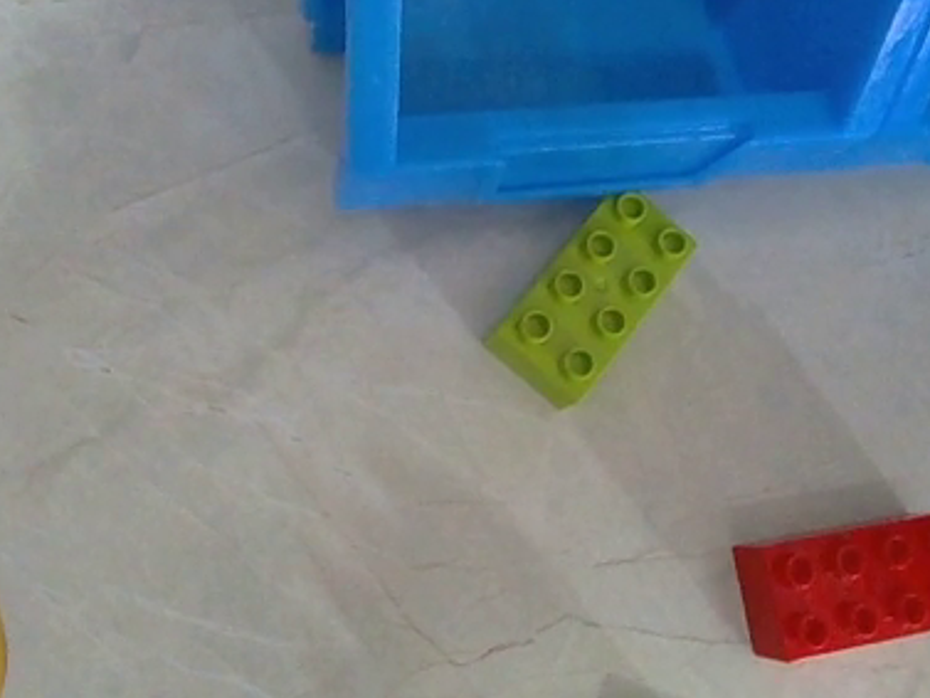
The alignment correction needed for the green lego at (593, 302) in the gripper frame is 1.5 in to the right and 2.5 in down.
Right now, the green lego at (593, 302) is 7.7 in from the gripper tips.
